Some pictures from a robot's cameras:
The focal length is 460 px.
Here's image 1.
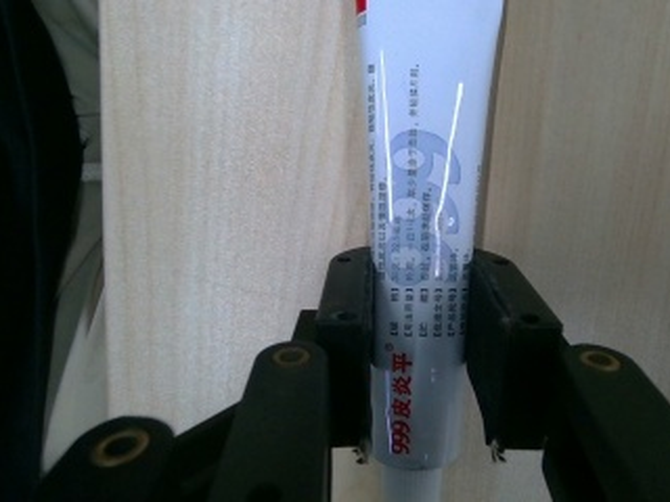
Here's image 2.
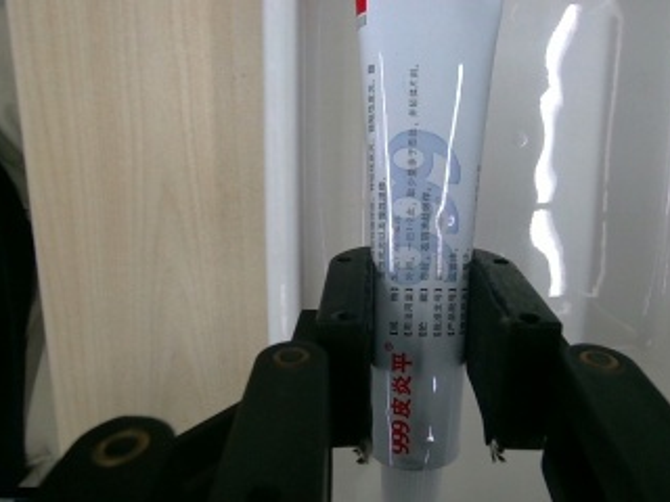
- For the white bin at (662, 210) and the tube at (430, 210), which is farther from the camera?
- Farther: the white bin
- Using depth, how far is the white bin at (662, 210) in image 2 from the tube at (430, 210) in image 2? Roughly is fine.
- My estimate is 19cm.
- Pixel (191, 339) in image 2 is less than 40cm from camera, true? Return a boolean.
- true
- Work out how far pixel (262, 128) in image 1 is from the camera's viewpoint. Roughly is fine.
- It's roughly 11cm from the lens.
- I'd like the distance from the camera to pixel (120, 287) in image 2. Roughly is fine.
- Approximately 24cm.
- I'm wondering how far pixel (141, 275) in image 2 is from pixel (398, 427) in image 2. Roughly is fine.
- Around 19cm, point to point.
